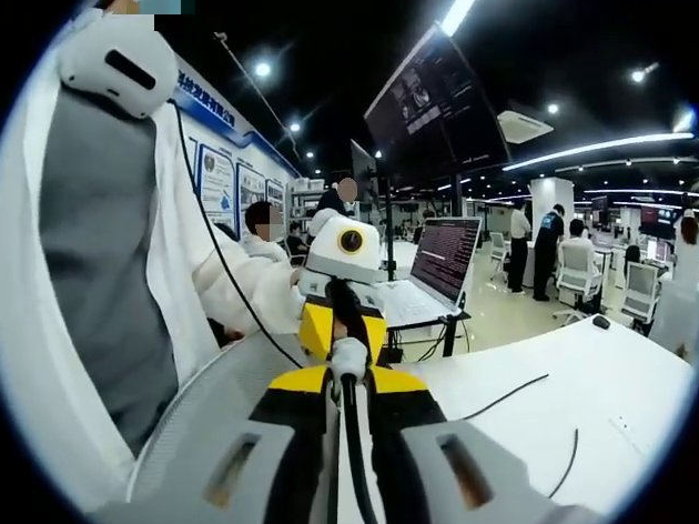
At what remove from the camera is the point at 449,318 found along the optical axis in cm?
53.4

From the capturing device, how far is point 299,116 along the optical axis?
293.8cm

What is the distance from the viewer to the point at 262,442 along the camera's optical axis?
46 mm

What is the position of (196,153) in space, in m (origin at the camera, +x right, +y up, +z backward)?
(-1.322, 0.941, -1.553)

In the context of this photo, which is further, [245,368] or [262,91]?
[262,91]

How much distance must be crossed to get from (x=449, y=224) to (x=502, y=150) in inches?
12.80

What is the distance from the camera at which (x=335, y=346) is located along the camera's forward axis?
0.132m

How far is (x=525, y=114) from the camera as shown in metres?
1.767

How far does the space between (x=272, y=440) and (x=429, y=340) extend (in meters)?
2.147

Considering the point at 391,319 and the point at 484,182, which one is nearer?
the point at 391,319

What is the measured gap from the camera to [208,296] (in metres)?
0.323

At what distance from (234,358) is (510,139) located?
4.008m

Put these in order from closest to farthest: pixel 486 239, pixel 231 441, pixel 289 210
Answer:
pixel 231 441, pixel 289 210, pixel 486 239

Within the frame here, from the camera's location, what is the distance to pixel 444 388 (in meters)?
0.461

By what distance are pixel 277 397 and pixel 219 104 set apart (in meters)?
2.801

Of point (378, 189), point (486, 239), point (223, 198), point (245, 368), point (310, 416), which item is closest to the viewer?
point (310, 416)

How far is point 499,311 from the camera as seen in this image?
8.075 feet

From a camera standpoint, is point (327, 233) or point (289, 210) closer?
point (327, 233)

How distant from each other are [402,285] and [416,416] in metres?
0.765

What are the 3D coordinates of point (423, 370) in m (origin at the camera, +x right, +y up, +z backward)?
(0.193, -0.284, -0.546)

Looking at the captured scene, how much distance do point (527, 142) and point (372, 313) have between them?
4.751 metres

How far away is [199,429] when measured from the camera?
6.01 inches

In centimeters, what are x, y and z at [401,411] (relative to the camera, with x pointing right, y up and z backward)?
(1.8, -5.1, -6.7)
